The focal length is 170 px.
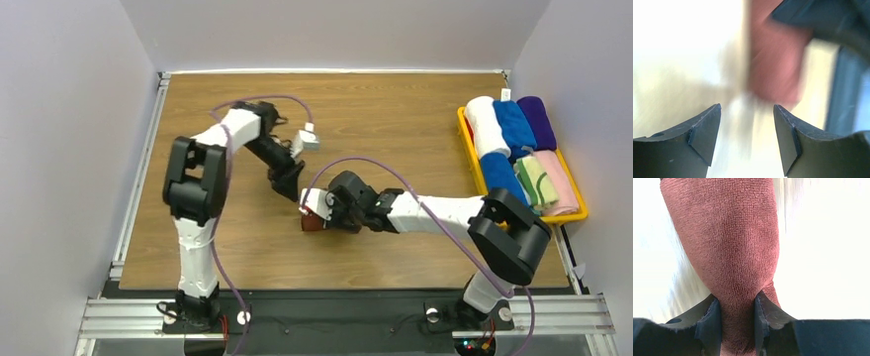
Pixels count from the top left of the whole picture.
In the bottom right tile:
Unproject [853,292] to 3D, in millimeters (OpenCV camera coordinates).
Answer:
(124, 31, 211)

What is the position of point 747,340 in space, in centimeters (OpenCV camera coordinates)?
(-0.3, 4.9, 11.3)

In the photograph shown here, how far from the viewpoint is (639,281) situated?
0.136 meters

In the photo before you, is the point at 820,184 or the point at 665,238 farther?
the point at 820,184

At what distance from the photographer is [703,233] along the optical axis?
0.097m

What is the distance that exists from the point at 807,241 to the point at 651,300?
15.3 centimetres

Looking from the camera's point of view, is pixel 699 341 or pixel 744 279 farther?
pixel 744 279

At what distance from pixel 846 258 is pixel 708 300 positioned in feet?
0.528

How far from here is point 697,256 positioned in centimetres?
10.3

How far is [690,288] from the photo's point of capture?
15.1cm

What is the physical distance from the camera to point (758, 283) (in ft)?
0.359

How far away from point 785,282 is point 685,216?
11.7 cm

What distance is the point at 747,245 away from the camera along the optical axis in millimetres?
100

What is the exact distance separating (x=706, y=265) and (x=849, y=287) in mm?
180

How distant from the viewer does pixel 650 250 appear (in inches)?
5.19

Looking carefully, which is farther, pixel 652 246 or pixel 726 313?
pixel 652 246

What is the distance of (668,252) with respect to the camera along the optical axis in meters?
0.136
